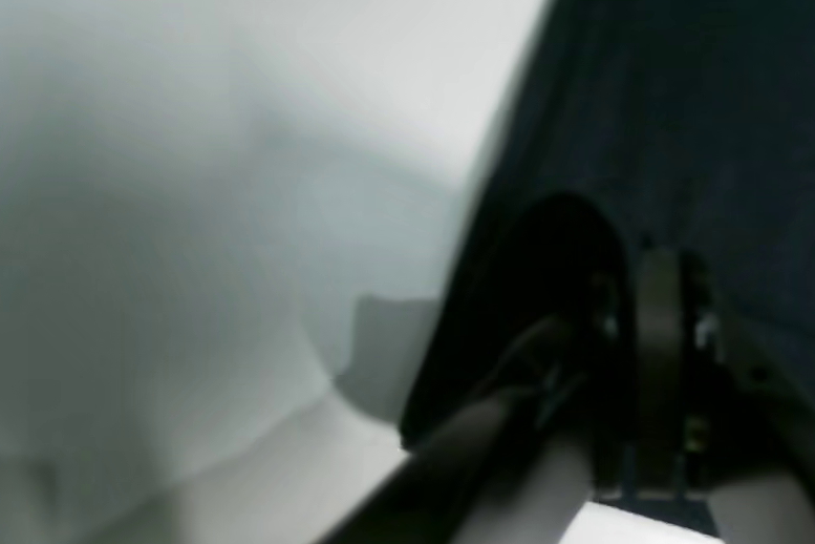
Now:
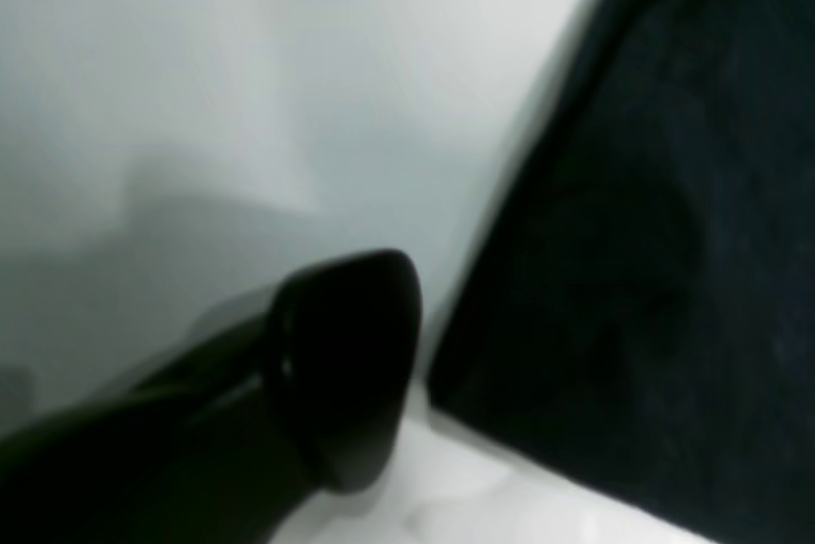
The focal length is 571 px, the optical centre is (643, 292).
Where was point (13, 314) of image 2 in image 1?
[105, 345]
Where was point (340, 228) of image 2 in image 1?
[333, 254]
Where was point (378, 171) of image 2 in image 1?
[356, 208]
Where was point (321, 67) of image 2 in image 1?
[304, 135]
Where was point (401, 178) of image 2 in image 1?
[375, 210]
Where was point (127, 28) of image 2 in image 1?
[157, 126]
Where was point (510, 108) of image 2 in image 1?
[454, 145]
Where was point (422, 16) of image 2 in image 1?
[376, 83]
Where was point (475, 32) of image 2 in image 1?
[420, 89]
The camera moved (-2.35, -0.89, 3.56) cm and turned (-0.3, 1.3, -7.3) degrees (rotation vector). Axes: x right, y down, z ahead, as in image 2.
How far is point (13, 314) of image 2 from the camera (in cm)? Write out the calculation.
Same point in image 1: (105, 345)
Lens distortion: too large to triangulate
Depth by eye ≈ 9.9 cm
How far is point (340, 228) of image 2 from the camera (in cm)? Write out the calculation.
Same point in image 1: (333, 254)
Lens distortion: small
Without the rotation = (333, 254) rotated by (0.3, -1.3, 7.3) degrees = (324, 210)
Parallax in y = 210 - 228 = -18 px
Pixels from centre = 210 - 292 = -82 px
Depth = (focal length · move down - pixels from centre · move ahead) / parallax = (571 · (-0.89) - (-82) · 3.56) / (-18) = (-508.19 - (-291.92)) / (-18) = -216.27 / (-18) = 12.0 cm
